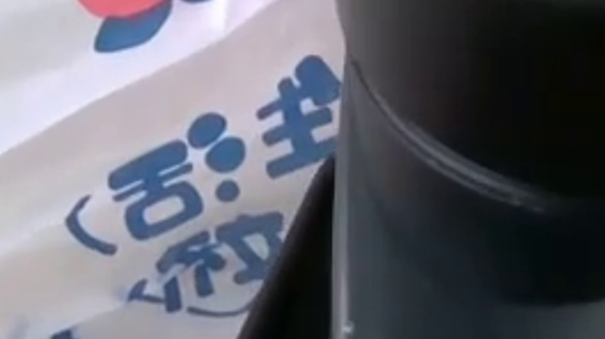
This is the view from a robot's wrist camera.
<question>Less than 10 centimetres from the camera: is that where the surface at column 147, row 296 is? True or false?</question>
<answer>false</answer>
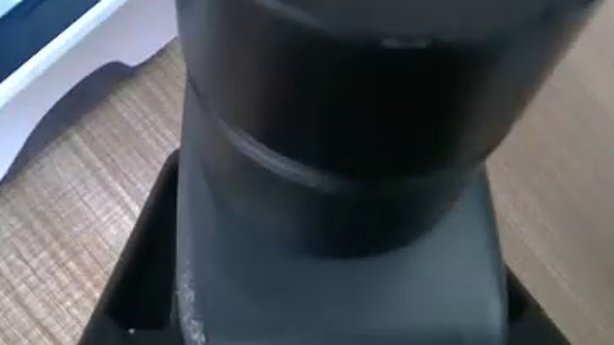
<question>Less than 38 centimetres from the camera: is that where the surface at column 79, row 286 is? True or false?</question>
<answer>true</answer>
